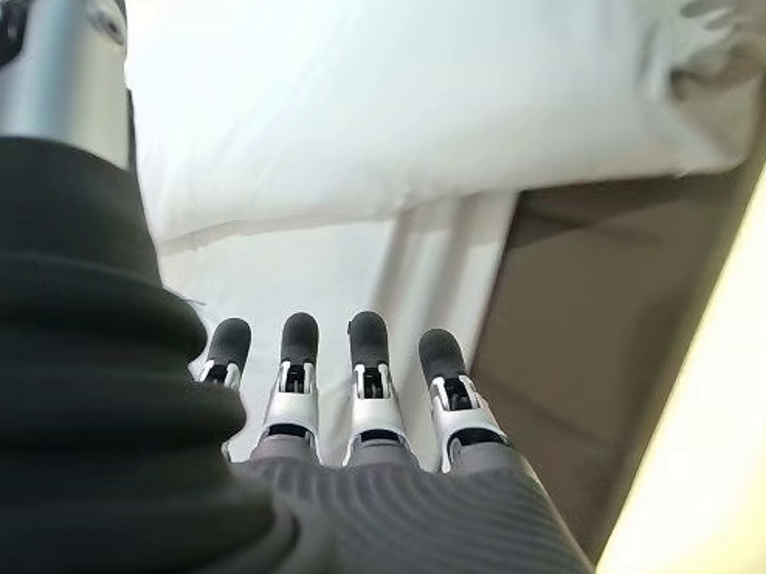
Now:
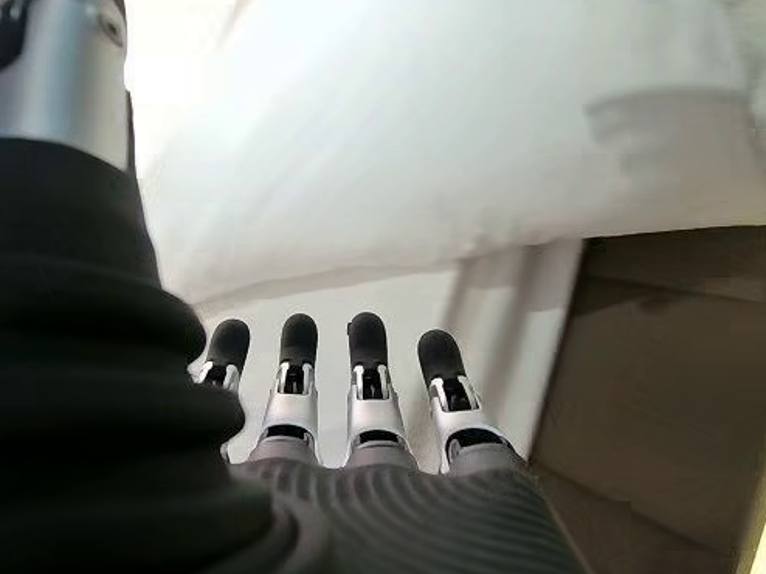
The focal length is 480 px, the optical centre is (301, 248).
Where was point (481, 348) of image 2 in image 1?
[422, 286]
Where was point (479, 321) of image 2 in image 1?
[421, 262]
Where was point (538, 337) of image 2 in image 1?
[475, 271]
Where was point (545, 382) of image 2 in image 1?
[480, 308]
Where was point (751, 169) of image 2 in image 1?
[646, 128]
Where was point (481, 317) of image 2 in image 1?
[422, 258]
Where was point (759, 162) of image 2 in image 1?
[653, 120]
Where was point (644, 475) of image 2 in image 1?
[552, 384]
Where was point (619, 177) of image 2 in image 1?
[527, 139]
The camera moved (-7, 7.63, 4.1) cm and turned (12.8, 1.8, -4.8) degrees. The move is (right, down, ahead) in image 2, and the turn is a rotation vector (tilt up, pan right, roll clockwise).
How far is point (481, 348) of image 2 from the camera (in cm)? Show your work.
Match in image 1: (422, 286)
Lens distortion: small
With the camera's turn undone = (422, 286) rotated by (-12.8, -1.8, 4.8) degrees = (403, 407)
Disparity in x = 403 - 481 = -78 px
Pixels from centre = 403 - 301 = 102 px
Depth = (focal length * move right - pixels from centre * move ahead) / disparity = (480 * (-7) - 102 * 4.1) / (-78) = (-3360 - 418.2) / (-78) = -3778.2 / (-78) = 48.4 cm
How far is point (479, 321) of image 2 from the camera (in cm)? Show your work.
Match in image 1: (421, 262)
Lens distortion: small
With the camera's turn undone = (421, 262) rotated by (-12.8, -1.8, 4.8) degrees = (403, 381)
Disparity in x = 403 - 479 = -76 px
Pixels from centre = 403 - 301 = 102 px
Depth = (focal length * move right - pixels from centre * move ahead) / disparity = (480 * (-7) - 102 * 4.1) / (-76) = (-3360 - 418.2) / (-76) = -3778.2 / (-76) = 49.7 cm
